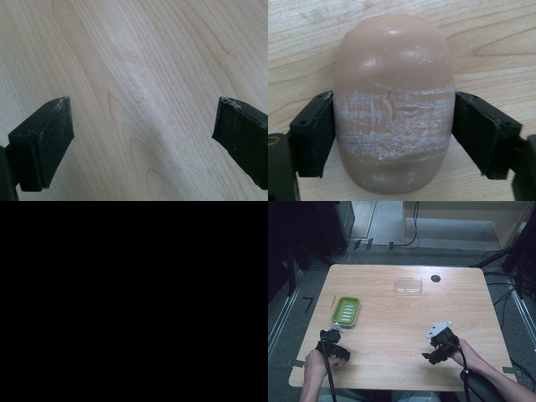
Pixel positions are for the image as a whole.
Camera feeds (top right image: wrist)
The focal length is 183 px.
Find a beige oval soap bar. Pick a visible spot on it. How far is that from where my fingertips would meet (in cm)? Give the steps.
Where the fingertips would meet: at (392, 103), depth ≈ 11.2 cm
Beige oval soap bar: at (392, 104), depth ≈ 7.5 cm
Ahead = object depth − fingertip depth = 7.5 − 11.2 = -3.7 cm
Right of the fingertips ≈ -0.3 cm
Down from the fingertips ≈ 0.0 cm
Straight-line distance = √(ahead² + right² + down²) = √((-3.7)² + (-0.3)² + 0.0²) = 3.7 cm
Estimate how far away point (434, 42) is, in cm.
7.6
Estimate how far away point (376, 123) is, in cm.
7.6
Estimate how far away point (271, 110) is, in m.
0.102
